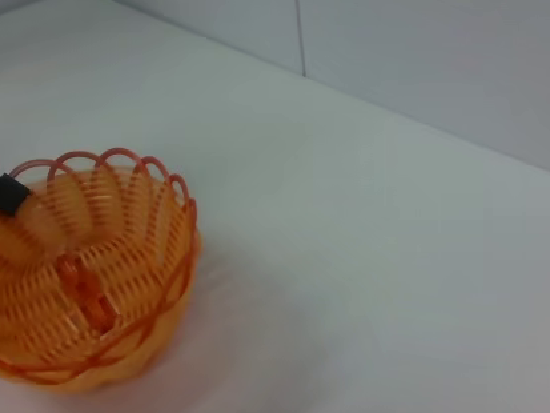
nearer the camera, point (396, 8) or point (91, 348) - point (91, 348)
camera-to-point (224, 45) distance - 0.70 m
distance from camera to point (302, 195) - 0.50 m
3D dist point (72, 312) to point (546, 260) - 0.24 m
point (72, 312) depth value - 0.41 m
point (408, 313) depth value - 0.40 m
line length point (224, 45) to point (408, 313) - 0.37 m
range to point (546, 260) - 0.42 m
